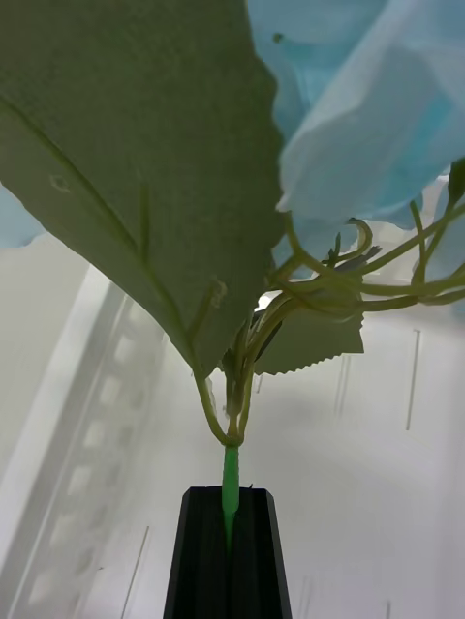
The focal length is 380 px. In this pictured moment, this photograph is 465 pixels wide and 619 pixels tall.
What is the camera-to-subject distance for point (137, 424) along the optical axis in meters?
0.279

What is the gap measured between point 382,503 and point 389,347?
0.108 metres

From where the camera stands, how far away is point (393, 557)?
24.0 centimetres

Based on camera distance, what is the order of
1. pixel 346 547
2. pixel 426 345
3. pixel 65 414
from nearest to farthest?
1. pixel 65 414
2. pixel 346 547
3. pixel 426 345

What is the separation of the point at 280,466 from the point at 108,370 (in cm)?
13.5

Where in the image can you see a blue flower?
[378, 125]

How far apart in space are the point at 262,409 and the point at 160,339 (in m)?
0.093

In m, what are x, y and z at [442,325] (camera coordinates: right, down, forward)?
(0.162, 0.012, 0.288)

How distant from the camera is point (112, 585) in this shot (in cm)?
24.7

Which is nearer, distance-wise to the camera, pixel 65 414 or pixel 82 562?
pixel 65 414

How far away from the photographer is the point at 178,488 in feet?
0.862

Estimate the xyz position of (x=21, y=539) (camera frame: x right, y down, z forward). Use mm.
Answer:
(-108, 120, 195)

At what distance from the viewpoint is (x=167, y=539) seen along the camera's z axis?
253 millimetres

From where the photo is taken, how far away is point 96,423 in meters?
0.233

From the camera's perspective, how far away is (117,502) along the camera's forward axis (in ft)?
0.863

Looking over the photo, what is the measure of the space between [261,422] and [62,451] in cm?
13.3

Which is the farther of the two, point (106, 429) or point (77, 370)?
point (106, 429)

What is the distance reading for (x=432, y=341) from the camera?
28.5 cm
